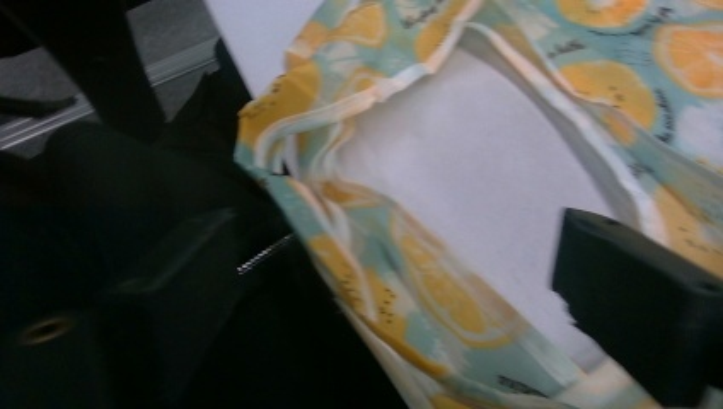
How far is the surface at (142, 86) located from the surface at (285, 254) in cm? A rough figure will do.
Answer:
35
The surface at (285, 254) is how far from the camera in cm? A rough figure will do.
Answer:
15
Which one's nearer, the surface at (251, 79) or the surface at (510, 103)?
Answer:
surface at (510, 103)
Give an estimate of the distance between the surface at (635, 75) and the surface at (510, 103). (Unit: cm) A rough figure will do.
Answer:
6
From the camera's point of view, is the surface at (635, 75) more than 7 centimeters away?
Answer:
yes
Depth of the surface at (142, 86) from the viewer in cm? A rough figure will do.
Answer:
40
